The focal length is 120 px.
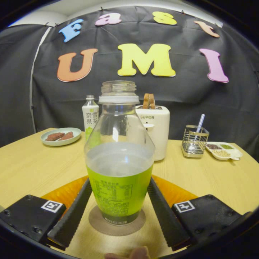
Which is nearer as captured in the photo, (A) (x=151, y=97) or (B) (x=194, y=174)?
(B) (x=194, y=174)

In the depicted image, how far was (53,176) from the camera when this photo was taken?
0.23 meters

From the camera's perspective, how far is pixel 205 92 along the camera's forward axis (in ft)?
1.68

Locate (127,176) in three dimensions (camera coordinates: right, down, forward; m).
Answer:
(-0.001, 0.043, 0.086)

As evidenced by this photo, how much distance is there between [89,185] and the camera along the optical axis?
0.384ft

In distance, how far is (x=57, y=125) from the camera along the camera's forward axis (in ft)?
2.39

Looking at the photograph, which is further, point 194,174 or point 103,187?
point 194,174

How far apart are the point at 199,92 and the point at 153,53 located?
36.0cm

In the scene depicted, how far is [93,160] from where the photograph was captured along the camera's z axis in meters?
0.09

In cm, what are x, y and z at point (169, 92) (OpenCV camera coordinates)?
(21.7, -22.4, 56.7)

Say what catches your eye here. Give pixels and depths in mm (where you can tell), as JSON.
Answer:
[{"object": "coaster", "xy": [118, 230]}, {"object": "bottle", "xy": [119, 158], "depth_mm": 87}]

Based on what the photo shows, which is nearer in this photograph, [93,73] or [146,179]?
[146,179]

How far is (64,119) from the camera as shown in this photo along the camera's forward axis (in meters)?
0.70

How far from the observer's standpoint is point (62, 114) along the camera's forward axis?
0.69m

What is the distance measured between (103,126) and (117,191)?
6.7 cm

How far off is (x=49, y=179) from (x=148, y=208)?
24.7 centimetres

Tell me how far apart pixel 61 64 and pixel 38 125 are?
589 mm

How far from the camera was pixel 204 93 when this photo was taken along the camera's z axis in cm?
51.5
